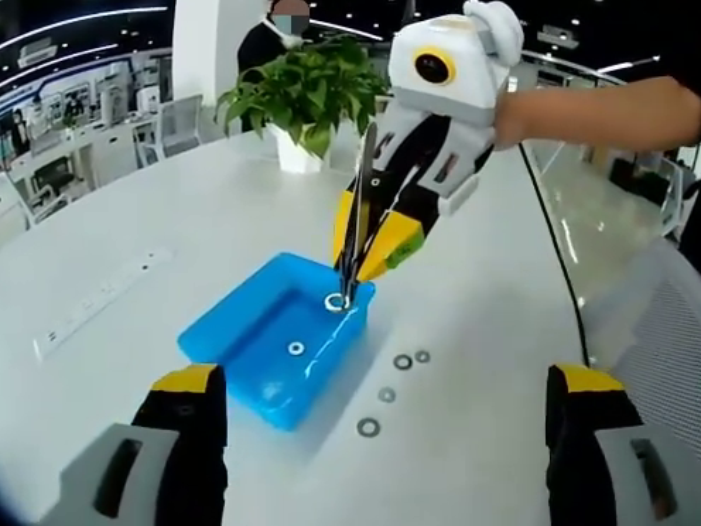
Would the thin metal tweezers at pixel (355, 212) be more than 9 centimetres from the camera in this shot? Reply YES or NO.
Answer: YES.
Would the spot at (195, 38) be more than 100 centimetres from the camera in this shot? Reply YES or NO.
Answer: YES.
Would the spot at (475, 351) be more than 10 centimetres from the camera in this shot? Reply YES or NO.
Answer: YES.
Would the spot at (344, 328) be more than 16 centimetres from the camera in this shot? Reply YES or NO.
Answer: YES.
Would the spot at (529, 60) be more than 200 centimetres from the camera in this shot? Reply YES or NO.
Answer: YES.
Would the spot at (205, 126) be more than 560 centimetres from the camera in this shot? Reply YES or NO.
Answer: NO.
